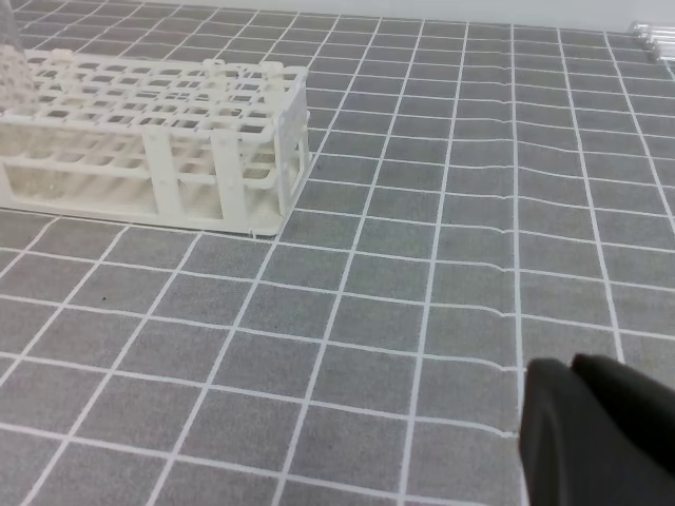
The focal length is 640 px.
Prompt: Check: the holder at (x=159, y=138) nearer than 0.73 metres to camera? Write 1 for yes and 0 for no.
Response: 1

Prompt: Compared with the spot at (x=257, y=90), is the spot at (x=437, y=434) farther from the camera? Write 1 for yes and 0 for no.
Response: 0

Prompt: quick q: the spot at (x=198, y=147) under 0.65 metres from the cam? Write 1 for yes and 0 for no.
Response: 1

